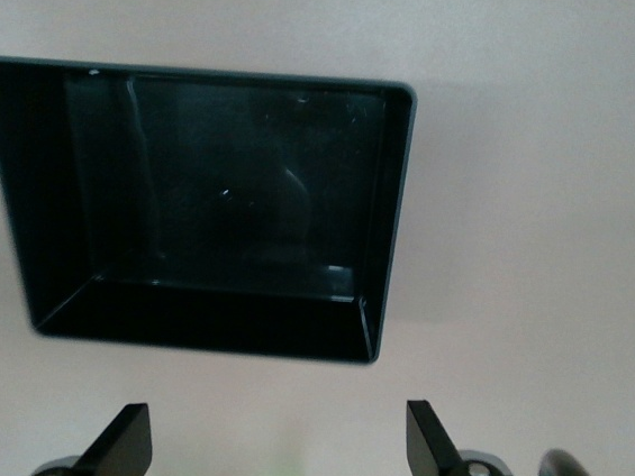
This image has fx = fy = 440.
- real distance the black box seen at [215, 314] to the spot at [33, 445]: 39.9 cm
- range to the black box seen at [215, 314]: 45.2 cm
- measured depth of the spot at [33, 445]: 60.1 cm
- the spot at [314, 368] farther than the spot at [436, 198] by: 8.6 cm
